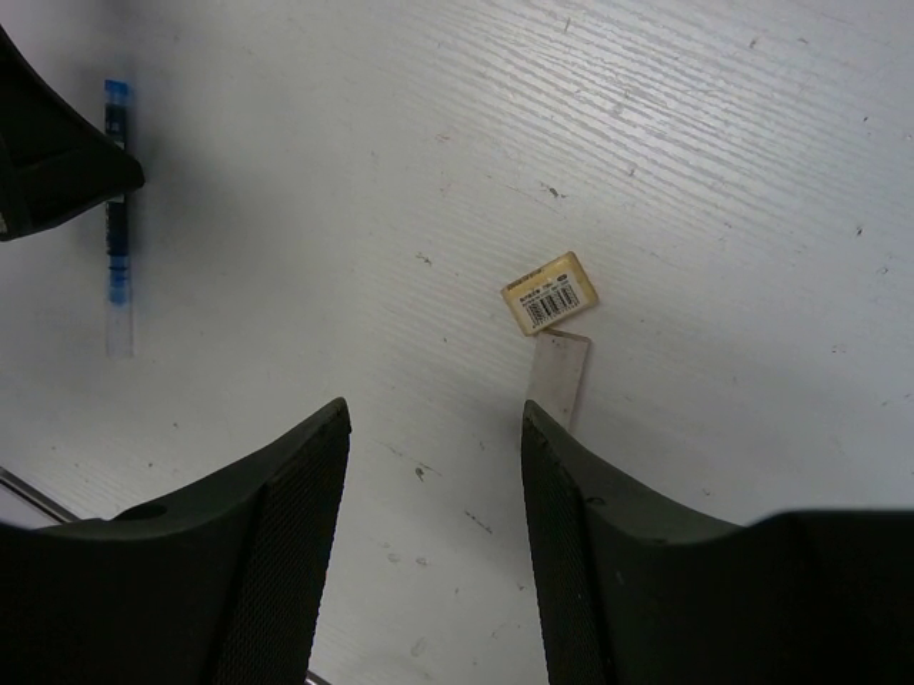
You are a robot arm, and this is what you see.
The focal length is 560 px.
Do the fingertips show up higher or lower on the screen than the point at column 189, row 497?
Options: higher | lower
higher
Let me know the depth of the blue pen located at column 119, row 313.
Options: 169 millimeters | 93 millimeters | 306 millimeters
306 millimeters
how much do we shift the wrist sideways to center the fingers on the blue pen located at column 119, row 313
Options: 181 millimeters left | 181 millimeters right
181 millimeters left
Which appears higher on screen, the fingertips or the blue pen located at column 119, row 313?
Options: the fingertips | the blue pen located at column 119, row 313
the blue pen located at column 119, row 313
